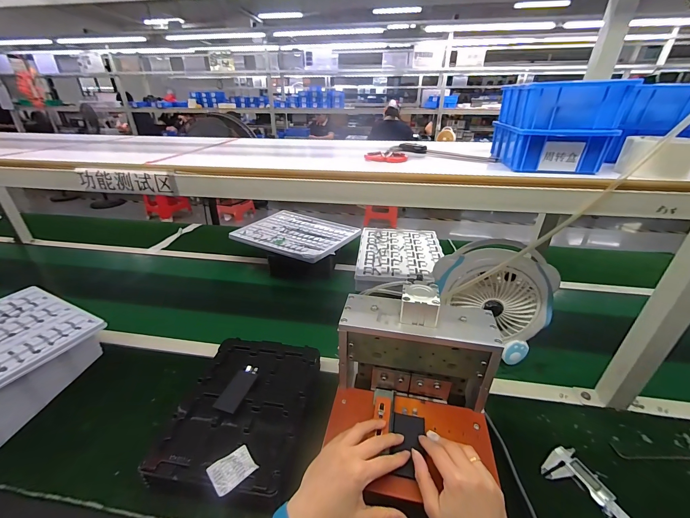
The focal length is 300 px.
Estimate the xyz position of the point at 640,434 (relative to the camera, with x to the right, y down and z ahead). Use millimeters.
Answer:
(534, 317, 535)

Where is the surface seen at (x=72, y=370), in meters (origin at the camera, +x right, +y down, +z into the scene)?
(-0.575, 0.236, 0.624)

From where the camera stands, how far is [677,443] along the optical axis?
20.55 inches

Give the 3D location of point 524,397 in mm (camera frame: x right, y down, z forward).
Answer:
(356, 276, 589)

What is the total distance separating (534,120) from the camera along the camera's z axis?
0.437m

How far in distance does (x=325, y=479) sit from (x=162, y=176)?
55.3cm

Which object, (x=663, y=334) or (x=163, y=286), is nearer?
(x=663, y=334)

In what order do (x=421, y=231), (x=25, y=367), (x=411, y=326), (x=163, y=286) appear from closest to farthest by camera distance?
1. (x=411, y=326)
2. (x=25, y=367)
3. (x=163, y=286)
4. (x=421, y=231)

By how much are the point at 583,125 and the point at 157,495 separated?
0.833 m

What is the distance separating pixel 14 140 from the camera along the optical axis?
120.3cm

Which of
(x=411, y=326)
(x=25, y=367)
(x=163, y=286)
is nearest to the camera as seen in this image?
(x=411, y=326)

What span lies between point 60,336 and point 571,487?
95.6cm

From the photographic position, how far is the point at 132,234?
1.546m

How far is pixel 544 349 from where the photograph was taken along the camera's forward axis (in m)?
0.744

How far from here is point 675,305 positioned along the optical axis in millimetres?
461

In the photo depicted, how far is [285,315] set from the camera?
105.7 centimetres

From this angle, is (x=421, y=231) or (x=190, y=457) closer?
(x=190, y=457)

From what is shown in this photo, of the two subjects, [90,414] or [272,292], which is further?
[272,292]

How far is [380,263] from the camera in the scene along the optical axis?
0.957 metres

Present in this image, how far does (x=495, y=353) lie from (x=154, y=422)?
607mm

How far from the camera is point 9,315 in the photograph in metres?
0.646

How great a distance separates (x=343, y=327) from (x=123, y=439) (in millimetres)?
463

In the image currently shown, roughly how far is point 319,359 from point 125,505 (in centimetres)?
37.8
